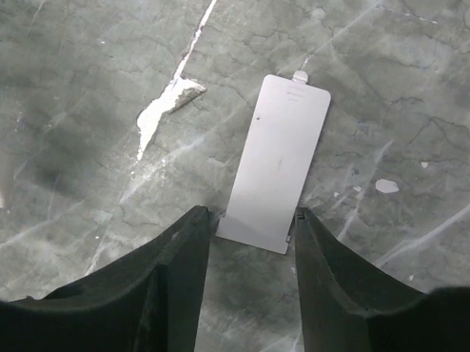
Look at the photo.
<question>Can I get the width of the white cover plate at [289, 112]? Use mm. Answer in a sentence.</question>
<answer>The white cover plate at [289, 112] is approximately 24 mm in width.</answer>
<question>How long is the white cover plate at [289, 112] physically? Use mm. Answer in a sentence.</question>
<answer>From one end to the other, the white cover plate at [289, 112] is roughly 62 mm.</answer>
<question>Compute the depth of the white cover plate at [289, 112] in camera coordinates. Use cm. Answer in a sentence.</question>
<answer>The white cover plate at [289, 112] appears at a camera distance of 14.5 cm.</answer>
